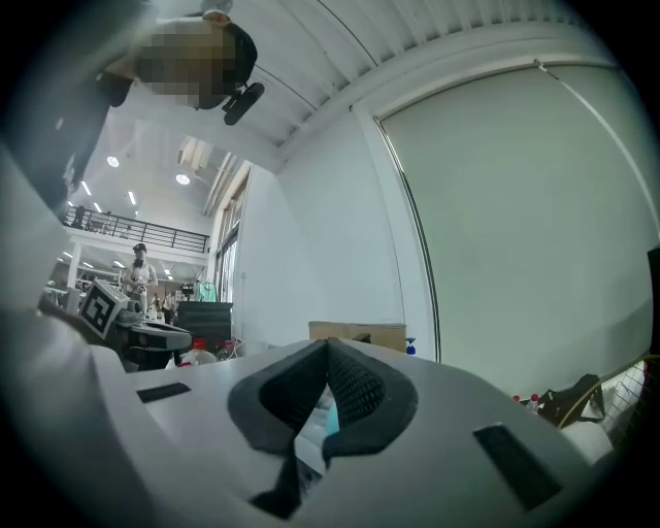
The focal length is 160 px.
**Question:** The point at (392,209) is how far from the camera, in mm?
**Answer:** I'd say 747mm.

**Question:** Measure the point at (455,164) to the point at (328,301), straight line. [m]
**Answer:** Best guess: 1.144m.

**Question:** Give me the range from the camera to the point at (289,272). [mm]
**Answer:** About 1303mm.

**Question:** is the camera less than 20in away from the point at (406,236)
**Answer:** No.

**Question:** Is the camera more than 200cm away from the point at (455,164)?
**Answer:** No.

